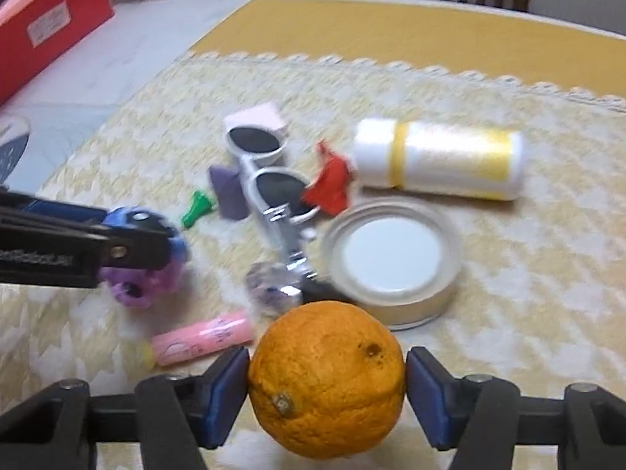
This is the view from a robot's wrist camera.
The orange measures 4.2 cm across.
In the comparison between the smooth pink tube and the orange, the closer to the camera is the orange.
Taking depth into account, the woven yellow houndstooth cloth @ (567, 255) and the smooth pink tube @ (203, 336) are 21.6 cm apart.
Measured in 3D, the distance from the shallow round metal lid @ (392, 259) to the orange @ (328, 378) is 14.6 cm.
